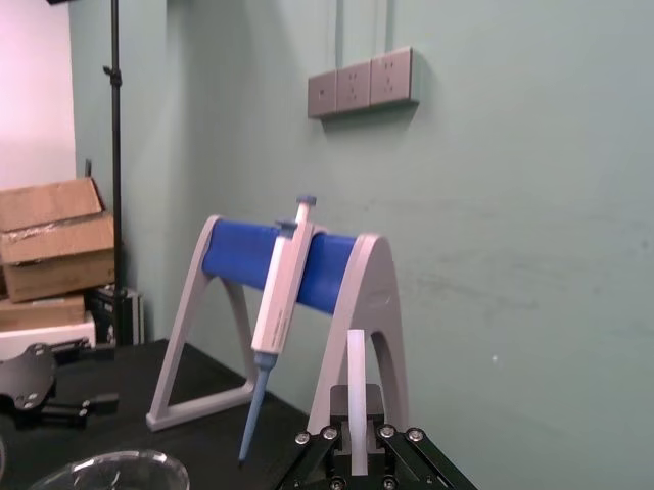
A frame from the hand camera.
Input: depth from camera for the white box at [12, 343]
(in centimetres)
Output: 152.0cm
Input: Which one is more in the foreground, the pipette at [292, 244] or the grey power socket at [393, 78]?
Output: The pipette
